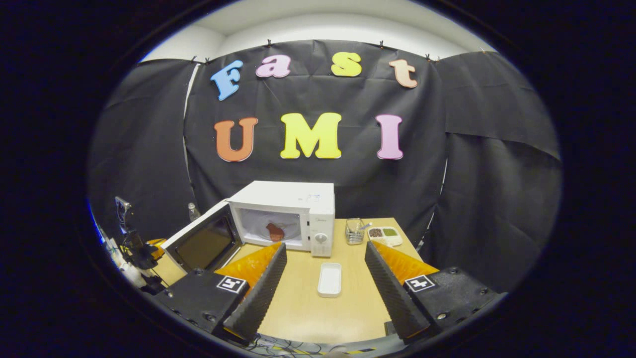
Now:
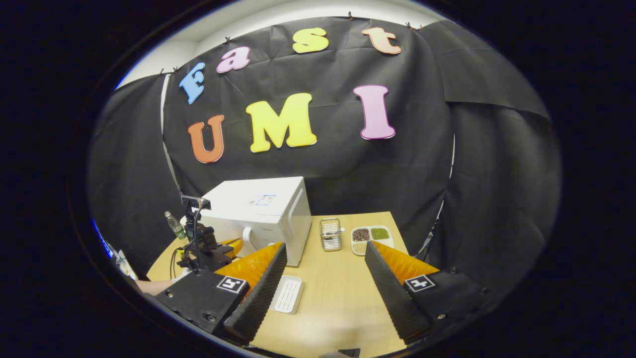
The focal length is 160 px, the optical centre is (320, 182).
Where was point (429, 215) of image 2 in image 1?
[422, 223]
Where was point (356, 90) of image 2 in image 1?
[377, 118]
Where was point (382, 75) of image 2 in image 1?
[399, 106]
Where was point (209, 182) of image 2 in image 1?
[229, 180]
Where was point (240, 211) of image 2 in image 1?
[293, 205]
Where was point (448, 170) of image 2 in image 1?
[439, 188]
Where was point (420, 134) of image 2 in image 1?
[421, 157]
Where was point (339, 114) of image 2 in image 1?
[362, 135]
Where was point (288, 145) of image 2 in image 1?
[316, 156]
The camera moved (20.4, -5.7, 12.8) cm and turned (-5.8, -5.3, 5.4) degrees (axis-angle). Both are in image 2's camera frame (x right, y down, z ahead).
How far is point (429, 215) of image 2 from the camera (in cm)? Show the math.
In image 1: (422, 223)
Lens distortion: too large to triangulate
Estimated depth: about 85.4 cm
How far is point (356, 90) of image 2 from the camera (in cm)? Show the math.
In image 1: (377, 118)
Lens distortion: too large to triangulate
Estimated depth: about 63.0 cm
